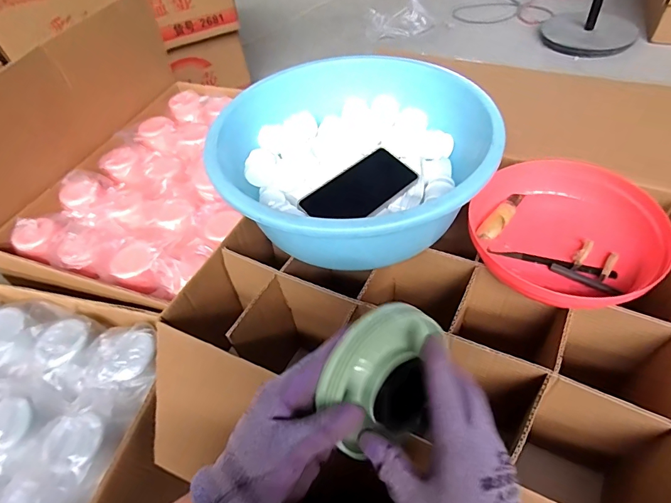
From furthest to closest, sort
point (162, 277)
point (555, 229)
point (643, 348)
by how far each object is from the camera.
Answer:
point (162, 277) > point (555, 229) > point (643, 348)

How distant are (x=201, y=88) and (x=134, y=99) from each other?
174 millimetres

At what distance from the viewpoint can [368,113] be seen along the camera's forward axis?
0.646m

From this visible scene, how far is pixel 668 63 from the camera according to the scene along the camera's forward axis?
58.16 inches

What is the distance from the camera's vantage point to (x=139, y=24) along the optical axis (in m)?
0.942

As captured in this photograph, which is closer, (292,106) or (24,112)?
(292,106)

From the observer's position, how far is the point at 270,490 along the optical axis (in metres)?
0.269

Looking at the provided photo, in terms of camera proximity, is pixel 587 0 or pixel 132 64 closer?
pixel 132 64

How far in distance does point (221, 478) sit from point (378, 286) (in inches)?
15.17

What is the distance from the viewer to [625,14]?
1726 millimetres

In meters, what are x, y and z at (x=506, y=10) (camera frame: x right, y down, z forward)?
(0.780, -1.100, 1.862)

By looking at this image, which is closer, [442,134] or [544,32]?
[442,134]

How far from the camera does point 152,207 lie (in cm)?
82.4

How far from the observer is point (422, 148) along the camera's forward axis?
0.618m

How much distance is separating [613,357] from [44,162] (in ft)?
3.456

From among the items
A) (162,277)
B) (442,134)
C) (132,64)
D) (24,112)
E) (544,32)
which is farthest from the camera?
(544,32)

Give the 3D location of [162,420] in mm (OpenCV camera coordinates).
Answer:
(-224, 221, 549)

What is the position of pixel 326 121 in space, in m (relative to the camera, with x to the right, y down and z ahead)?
(-0.013, -0.196, 0.628)

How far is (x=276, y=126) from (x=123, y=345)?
0.398 meters

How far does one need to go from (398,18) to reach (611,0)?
965 millimetres

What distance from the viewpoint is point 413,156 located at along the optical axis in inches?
23.93

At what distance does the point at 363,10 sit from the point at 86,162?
1437 millimetres

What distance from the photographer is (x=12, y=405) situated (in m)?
0.593
